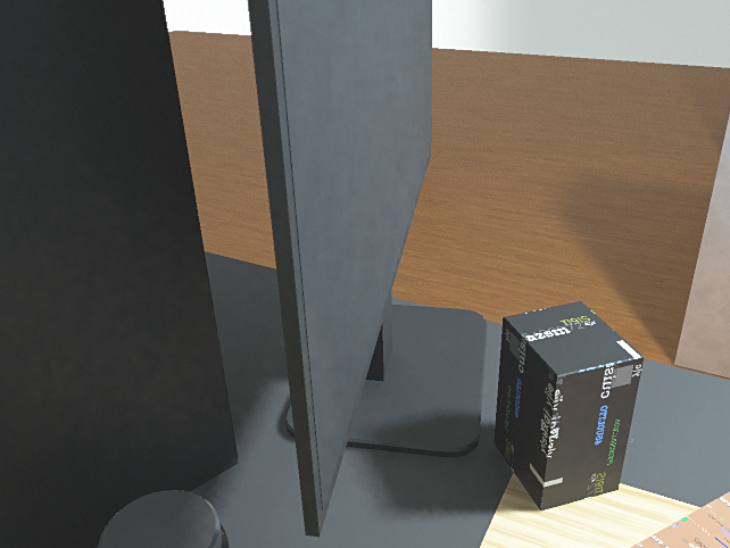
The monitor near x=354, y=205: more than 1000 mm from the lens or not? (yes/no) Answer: no
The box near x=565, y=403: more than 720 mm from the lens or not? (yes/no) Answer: no
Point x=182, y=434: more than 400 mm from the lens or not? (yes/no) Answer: yes
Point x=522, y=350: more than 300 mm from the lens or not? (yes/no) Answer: yes
